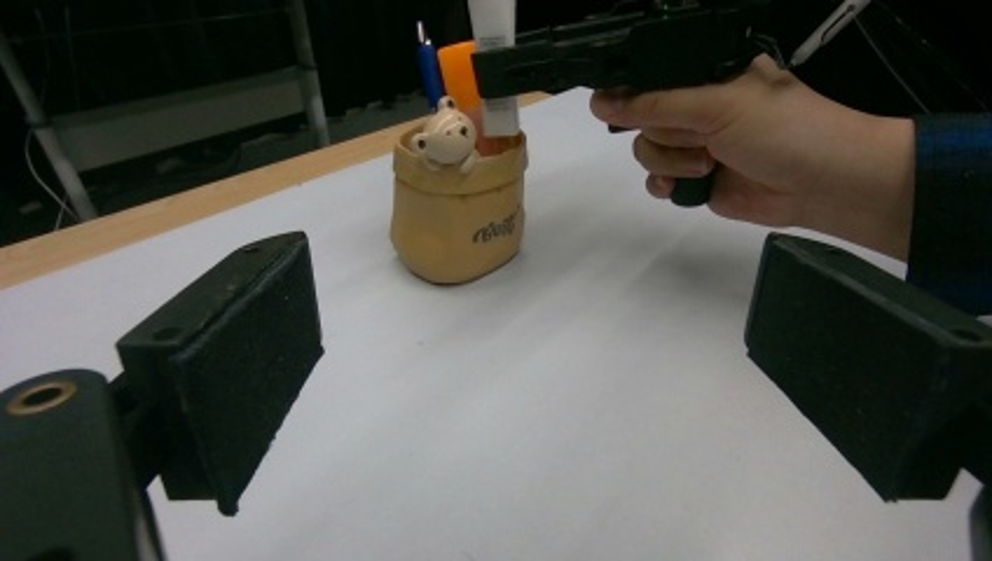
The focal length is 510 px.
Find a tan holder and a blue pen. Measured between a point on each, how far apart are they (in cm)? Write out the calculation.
Tan holder: at (457, 230), depth ≈ 28.4 cm
Blue pen: at (429, 68), depth ≈ 34.2 cm
Difference in the image plane ≈ 11.7 cm
Depth difference = 34.2 − 28.4 = 5.8 cm
Distance = √(difference in the image plane² + depth difference²) = √(11.7² + 5.8²) = 13.1 cm
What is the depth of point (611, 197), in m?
0.406
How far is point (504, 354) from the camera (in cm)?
26.2
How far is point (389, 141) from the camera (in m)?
0.539
